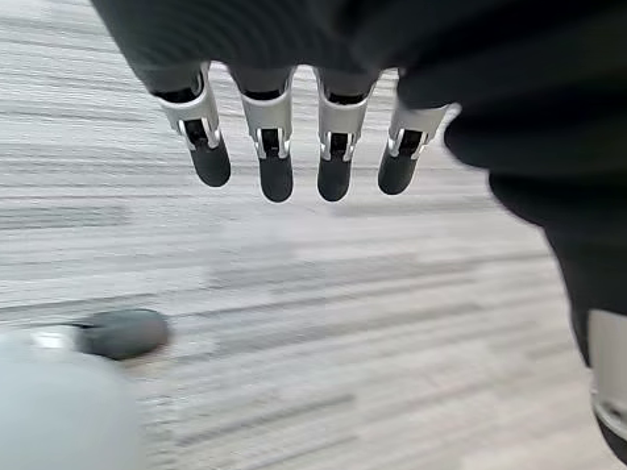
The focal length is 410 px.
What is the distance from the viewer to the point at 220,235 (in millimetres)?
611

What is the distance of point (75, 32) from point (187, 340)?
437mm

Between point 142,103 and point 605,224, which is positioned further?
point 142,103

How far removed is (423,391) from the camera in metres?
0.703

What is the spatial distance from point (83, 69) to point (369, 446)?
0.695m

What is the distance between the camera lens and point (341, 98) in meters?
0.164

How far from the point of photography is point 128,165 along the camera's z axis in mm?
583

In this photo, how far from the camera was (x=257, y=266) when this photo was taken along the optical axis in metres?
0.623

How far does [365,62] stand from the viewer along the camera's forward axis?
0.300ft

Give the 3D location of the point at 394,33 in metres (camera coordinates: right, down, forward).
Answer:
(0.014, -0.035, 0.075)

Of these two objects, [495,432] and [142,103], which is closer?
[142,103]

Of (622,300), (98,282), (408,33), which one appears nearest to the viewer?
(408,33)

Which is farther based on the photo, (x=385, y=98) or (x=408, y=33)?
(x=385, y=98)

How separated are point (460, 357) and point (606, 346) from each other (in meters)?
0.685

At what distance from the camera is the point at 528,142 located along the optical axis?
88 millimetres

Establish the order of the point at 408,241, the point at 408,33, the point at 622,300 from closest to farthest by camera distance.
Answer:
the point at 408,33 < the point at 622,300 < the point at 408,241

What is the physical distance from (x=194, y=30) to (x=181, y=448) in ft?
1.888

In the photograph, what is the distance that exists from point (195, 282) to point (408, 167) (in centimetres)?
45.1

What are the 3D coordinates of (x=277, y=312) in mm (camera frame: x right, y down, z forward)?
(-56, 119, 620)

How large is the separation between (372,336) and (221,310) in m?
0.256

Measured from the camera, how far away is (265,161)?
0.164 meters

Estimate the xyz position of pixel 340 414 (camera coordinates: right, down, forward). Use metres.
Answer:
(0.043, 0.289, 0.632)

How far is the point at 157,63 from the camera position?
3.91 inches
